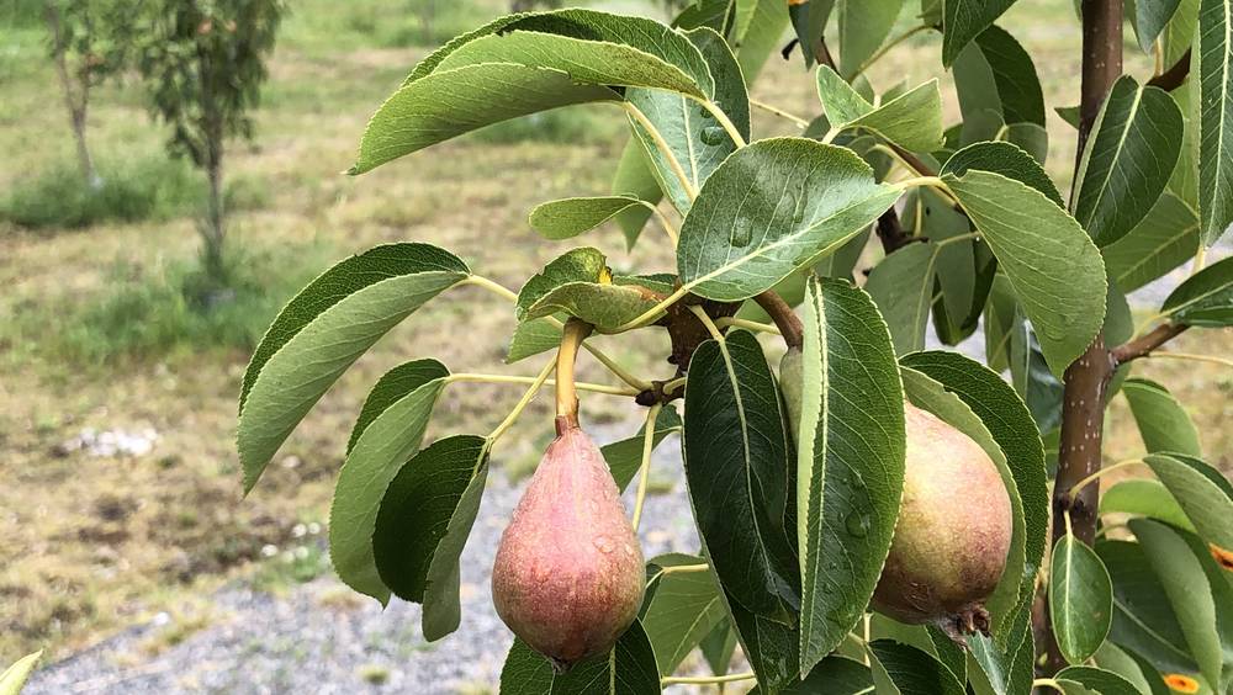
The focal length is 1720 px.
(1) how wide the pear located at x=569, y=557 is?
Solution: 35 millimeters
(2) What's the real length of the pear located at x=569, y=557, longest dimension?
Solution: 60 millimeters
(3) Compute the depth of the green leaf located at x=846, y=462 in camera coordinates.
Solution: 405 millimeters
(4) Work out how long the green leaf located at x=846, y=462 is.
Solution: 92 millimeters
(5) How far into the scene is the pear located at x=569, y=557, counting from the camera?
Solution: 406 millimeters
